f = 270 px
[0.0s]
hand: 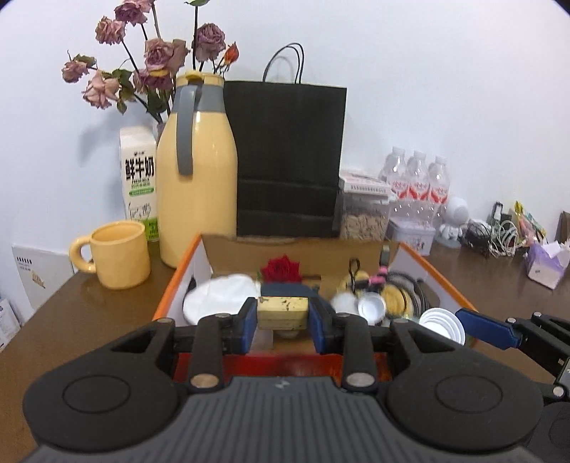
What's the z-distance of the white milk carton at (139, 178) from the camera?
Approximately 17.6 inches
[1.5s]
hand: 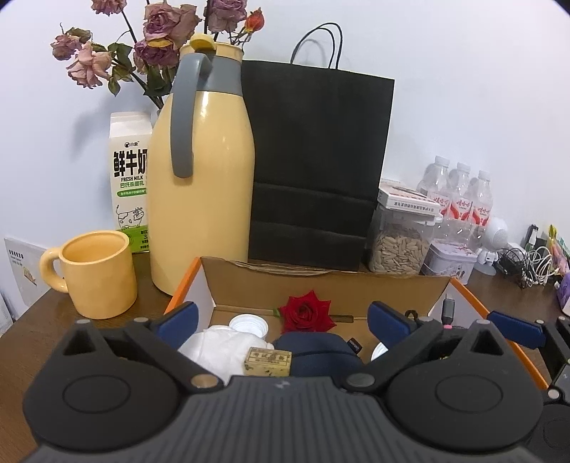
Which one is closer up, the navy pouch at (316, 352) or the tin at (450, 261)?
The navy pouch
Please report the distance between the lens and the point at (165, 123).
Approximately 9.9 inches
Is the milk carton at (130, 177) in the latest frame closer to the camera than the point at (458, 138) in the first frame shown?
Yes
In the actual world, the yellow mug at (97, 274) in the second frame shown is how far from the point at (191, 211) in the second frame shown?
Approximately 5.0 inches
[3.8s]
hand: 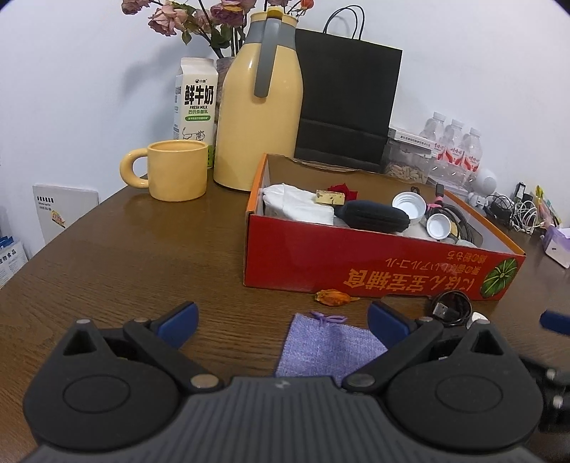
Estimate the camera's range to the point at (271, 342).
Approximately 7.2 inches
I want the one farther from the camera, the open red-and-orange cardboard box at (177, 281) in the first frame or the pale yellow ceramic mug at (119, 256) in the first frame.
The pale yellow ceramic mug
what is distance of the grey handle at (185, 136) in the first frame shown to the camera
Approximately 12.2 inches
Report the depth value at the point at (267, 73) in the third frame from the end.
Approximately 20.2 inches
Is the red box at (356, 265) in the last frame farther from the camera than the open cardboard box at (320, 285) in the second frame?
No
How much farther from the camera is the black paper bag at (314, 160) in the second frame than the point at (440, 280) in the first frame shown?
3.6 inches
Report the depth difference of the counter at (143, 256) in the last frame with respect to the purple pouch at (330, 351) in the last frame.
Approximately 2.8 inches
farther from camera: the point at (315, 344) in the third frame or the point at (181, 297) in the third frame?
The point at (181, 297) in the third frame
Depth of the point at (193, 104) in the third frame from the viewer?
Approximately 17.4 inches
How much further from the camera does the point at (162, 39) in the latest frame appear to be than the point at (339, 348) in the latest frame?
Approximately 13.1 inches
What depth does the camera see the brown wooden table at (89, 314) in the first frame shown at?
Approximately 11.0 inches
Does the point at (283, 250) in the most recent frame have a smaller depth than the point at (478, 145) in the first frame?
Yes
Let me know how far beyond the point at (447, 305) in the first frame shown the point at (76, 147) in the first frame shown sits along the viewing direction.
Approximately 11.4 inches
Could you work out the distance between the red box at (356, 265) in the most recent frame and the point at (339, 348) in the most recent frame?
Approximately 2.8 inches
